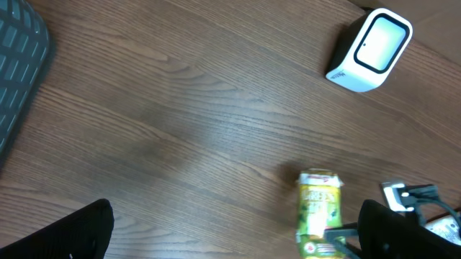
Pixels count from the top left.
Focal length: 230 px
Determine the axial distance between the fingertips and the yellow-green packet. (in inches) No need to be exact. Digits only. 7
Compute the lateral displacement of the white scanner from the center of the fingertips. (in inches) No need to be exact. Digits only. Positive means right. +9
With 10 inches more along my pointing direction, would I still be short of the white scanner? yes
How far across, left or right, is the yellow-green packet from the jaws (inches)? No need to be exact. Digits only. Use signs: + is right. +5
